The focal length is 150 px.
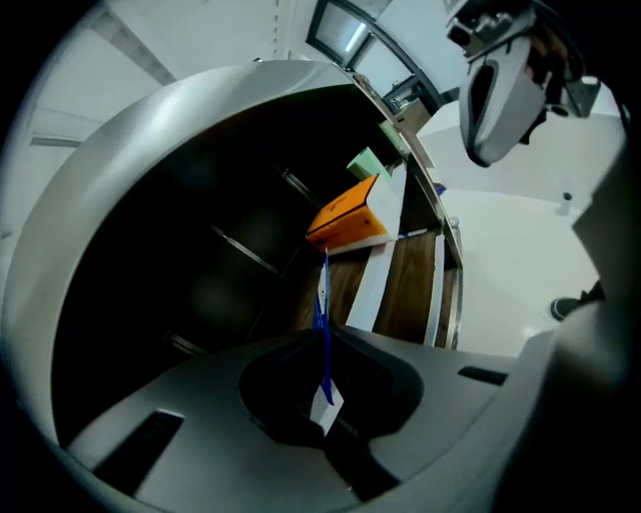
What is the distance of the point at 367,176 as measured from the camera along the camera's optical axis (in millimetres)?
299

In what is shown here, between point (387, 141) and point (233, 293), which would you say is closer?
point (387, 141)

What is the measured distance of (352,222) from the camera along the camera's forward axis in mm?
202

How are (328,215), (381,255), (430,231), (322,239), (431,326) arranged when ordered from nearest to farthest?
(381,255), (328,215), (322,239), (431,326), (430,231)

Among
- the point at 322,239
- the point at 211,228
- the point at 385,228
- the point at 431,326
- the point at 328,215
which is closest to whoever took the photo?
the point at 385,228

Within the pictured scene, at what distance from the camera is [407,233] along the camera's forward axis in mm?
589

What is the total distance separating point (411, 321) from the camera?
1.225 ft

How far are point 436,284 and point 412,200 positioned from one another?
28.3 centimetres

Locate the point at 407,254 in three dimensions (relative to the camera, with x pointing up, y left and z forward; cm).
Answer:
(0.1, -32.1, 52.7)

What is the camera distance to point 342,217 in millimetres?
206

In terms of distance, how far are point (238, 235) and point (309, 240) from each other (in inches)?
12.45

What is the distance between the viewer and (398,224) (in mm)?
204

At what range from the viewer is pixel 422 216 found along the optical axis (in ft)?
1.60

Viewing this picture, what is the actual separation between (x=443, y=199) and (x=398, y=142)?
1.12 m

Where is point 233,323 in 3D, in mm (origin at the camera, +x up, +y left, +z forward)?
(-220, 285, 424)

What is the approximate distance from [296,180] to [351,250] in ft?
1.62

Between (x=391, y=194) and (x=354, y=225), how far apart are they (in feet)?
0.26

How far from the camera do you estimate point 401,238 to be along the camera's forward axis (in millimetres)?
601

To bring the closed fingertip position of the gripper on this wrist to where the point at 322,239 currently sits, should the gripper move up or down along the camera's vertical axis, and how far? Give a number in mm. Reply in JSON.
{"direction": "up", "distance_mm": 81}

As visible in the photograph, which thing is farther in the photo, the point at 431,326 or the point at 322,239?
the point at 431,326

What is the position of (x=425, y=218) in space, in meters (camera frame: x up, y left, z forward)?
(0.135, -0.380, 0.487)

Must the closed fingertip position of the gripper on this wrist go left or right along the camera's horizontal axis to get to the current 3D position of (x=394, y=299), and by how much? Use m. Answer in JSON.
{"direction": "right", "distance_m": 0.228}

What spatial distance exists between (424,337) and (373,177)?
1.296ft

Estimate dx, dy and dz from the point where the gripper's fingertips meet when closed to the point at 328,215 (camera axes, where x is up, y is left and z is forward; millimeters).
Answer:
(118, -2, 134)

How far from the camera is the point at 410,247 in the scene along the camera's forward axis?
535mm

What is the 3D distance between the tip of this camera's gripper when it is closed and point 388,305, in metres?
0.42

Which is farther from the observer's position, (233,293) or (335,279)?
(233,293)
